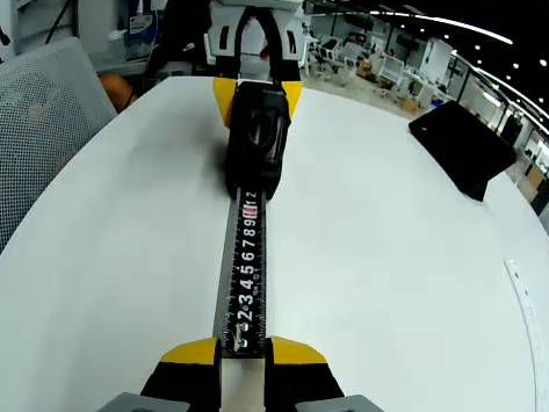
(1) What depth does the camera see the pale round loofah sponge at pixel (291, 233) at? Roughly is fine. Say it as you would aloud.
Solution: no pale round loofah sponge visible
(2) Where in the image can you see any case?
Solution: (255, 142)
